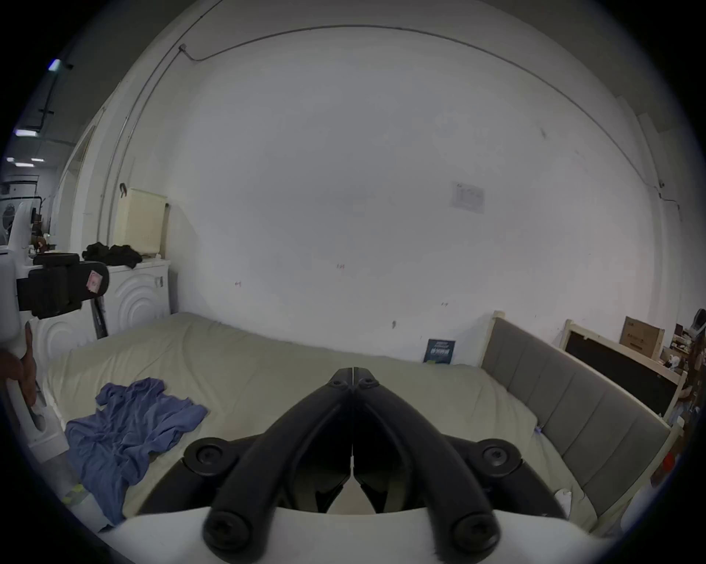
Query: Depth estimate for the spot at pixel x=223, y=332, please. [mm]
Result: 1049 millimetres
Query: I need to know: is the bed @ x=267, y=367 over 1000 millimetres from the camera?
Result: No
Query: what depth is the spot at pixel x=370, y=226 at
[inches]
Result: 43.8 inches
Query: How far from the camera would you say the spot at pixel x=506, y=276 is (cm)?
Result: 105.9 centimetres
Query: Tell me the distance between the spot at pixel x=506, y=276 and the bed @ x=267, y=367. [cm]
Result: 140.1 centimetres
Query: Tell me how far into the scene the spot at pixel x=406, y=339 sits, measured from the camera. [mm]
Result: 1164 millimetres
